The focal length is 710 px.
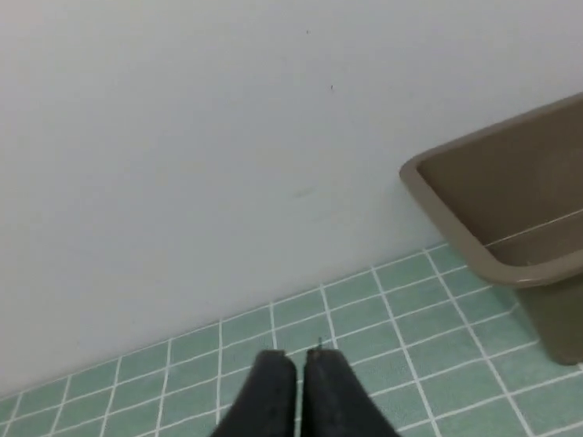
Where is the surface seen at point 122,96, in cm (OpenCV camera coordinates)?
(-12.8, -9.2, 53.8)

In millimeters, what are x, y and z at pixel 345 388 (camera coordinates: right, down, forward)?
(8, 24, 99)

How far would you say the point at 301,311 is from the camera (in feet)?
1.97

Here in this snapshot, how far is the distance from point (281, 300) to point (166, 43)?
0.24m

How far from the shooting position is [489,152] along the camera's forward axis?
56.1cm

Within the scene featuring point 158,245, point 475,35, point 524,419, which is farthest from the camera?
point 158,245

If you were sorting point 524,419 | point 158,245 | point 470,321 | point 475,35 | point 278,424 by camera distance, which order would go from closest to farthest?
point 278,424 → point 524,419 → point 470,321 → point 475,35 → point 158,245

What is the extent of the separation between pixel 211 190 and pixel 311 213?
0.285ft

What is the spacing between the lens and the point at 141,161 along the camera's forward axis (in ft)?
1.84

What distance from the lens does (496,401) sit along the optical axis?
0.43 metres

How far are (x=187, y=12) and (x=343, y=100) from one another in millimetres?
136

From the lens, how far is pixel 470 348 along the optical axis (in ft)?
1.59

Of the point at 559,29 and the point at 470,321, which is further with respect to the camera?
the point at 559,29

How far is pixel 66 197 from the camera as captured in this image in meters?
0.57

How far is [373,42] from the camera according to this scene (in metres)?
0.54

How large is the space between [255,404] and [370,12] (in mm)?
478

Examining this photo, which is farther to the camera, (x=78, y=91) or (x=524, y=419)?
(x=78, y=91)

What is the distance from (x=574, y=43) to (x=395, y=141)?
0.16 m

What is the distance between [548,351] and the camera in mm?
439

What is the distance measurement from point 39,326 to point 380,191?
1.039 feet

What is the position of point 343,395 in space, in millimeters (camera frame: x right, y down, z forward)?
(7, 24, 97)

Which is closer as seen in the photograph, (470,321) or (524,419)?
(524,419)

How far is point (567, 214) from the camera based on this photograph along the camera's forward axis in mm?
576
